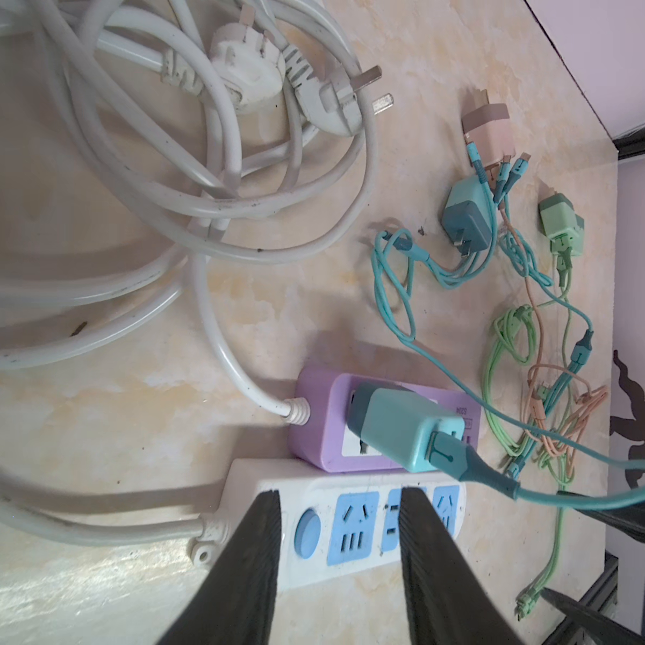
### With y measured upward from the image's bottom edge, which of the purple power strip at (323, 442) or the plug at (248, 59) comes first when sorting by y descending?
The plug.

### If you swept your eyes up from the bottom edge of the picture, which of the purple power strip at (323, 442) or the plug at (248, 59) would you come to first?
The purple power strip.

